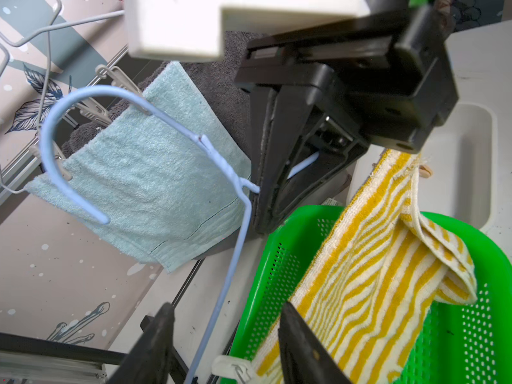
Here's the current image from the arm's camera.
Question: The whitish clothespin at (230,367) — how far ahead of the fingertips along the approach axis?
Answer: Roughly 29 mm.

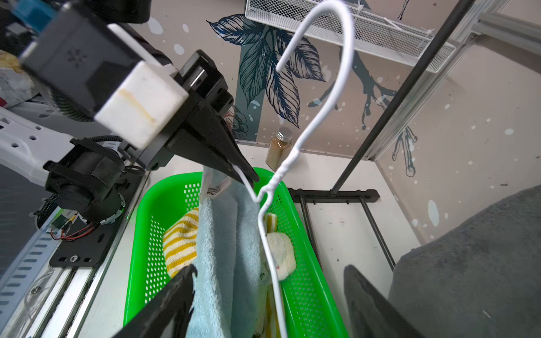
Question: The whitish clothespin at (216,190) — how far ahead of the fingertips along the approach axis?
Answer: Roughly 134 mm.

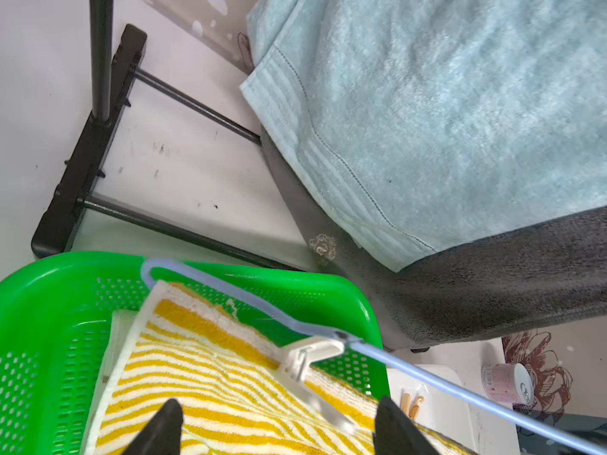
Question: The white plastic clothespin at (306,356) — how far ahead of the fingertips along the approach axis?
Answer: Roughly 45 mm.

